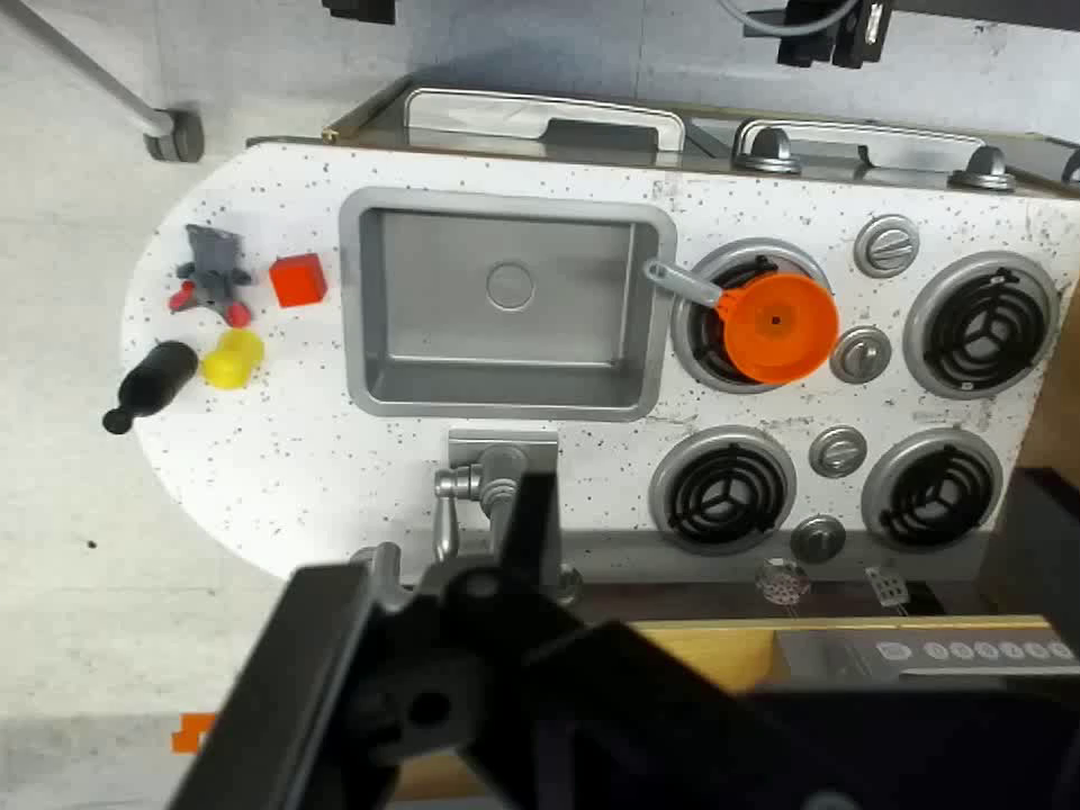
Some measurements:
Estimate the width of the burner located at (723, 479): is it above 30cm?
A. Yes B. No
B
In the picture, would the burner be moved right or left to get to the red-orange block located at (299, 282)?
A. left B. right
A
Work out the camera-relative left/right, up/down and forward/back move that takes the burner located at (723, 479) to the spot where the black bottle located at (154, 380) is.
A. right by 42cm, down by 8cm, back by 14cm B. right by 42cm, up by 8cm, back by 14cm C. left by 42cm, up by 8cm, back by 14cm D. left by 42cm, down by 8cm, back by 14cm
C
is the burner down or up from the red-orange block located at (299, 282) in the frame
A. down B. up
A
